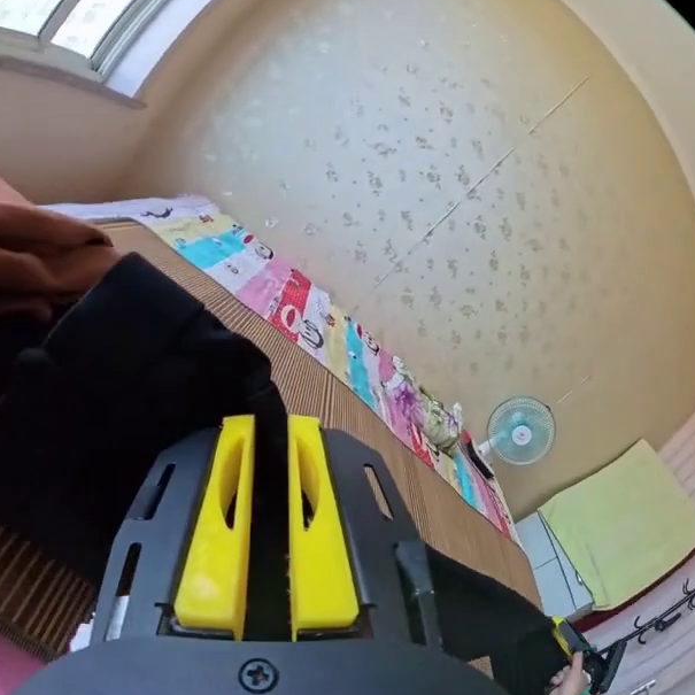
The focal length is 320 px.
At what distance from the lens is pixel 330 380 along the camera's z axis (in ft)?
2.756

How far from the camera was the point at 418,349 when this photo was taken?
5.259 ft

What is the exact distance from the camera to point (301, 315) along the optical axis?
1073 millimetres

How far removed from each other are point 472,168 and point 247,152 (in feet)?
3.120

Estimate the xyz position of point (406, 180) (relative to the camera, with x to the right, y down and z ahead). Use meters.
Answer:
(0.271, -0.712, 1.329)

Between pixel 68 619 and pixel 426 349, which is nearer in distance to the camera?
pixel 68 619

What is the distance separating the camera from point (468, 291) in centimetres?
150.1

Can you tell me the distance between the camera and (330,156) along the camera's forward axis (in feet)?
4.236

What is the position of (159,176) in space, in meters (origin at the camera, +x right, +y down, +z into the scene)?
(-0.815, -0.860, 1.274)

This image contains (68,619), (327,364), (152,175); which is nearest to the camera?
(68,619)

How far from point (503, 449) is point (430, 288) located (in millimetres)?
859

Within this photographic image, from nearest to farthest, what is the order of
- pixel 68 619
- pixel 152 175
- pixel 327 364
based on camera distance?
1. pixel 68 619
2. pixel 327 364
3. pixel 152 175

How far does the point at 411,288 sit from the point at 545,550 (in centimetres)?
177.8

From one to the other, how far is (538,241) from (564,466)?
1.419 m

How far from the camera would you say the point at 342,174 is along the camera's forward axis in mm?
1319

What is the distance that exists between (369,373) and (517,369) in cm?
93.3

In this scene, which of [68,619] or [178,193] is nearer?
[68,619]

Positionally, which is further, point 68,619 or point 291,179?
point 291,179

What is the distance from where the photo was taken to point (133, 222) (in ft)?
2.324

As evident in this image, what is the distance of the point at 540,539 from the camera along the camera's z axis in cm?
170.4

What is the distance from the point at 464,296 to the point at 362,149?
2.549ft

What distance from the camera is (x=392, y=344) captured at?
62.57 inches

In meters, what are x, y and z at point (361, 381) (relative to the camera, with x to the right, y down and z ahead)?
(0.045, 0.109, 1.052)
